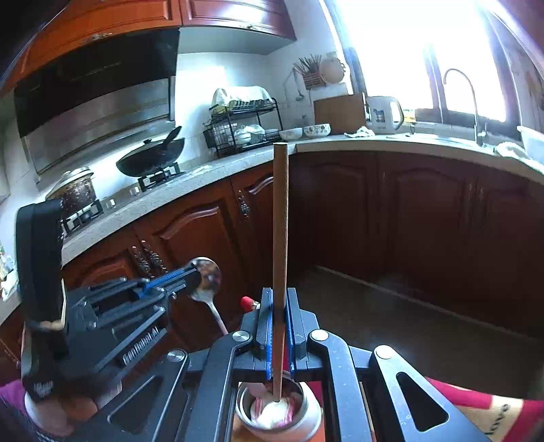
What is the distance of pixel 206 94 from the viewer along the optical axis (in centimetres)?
106.6

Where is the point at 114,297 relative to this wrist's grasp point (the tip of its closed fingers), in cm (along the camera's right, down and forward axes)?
(-13.2, 1.0, 0.2)

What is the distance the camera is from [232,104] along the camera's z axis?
1004mm

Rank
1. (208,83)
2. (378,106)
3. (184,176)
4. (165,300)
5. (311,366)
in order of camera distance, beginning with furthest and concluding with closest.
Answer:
(208,83) → (378,106) → (184,176) → (165,300) → (311,366)

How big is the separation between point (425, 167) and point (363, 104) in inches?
29.01

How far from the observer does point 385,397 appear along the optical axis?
4.7 centimetres

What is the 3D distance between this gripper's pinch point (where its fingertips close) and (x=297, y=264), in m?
1.09

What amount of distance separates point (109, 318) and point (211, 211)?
67.7cm

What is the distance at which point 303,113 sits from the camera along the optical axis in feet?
4.46

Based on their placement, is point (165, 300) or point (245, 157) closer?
point (165, 300)

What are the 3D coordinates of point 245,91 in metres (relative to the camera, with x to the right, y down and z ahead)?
(-0.178, -0.925, 1.051)

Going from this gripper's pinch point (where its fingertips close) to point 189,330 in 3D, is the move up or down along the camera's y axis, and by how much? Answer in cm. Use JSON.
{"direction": "down", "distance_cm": 33.8}

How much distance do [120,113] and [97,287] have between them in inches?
42.33

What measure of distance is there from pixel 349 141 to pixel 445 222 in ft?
1.65

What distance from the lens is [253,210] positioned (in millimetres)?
876

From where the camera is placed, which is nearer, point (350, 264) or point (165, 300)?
point (165, 300)

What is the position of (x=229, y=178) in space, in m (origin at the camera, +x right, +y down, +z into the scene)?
(-0.169, -0.237, 0.757)

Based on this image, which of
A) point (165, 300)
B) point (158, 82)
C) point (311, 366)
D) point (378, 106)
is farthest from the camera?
point (378, 106)

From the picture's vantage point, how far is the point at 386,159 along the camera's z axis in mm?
676

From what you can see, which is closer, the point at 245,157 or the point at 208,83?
the point at 245,157

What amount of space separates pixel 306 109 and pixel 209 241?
123.4 cm

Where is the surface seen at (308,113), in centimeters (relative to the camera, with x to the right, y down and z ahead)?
(25.4, -95.5, 133.8)

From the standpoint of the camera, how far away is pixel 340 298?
1.06 m

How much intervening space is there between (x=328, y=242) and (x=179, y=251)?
2.496ft

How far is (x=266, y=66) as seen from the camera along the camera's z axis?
1.28 metres

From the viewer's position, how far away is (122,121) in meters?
0.73

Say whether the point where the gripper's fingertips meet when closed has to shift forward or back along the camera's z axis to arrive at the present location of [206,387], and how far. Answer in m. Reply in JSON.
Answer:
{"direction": "back", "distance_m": 0.076}
